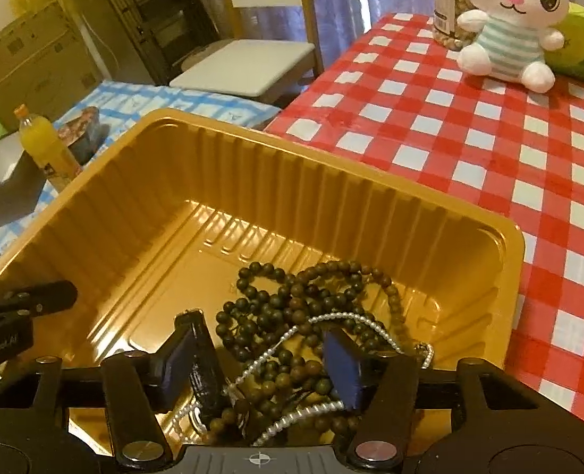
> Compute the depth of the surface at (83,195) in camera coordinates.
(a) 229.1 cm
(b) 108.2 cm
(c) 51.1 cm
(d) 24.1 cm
(d) 24.1 cm
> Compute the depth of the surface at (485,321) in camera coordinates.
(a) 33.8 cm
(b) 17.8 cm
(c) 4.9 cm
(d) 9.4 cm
(b) 17.8 cm
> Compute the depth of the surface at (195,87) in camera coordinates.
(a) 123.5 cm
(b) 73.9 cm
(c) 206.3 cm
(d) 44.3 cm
(a) 123.5 cm
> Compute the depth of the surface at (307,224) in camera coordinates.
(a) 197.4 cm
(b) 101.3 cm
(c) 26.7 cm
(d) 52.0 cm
(c) 26.7 cm
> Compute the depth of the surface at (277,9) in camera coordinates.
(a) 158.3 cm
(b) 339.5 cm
(a) 158.3 cm
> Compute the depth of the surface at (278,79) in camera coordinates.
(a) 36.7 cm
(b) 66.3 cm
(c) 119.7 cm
(c) 119.7 cm
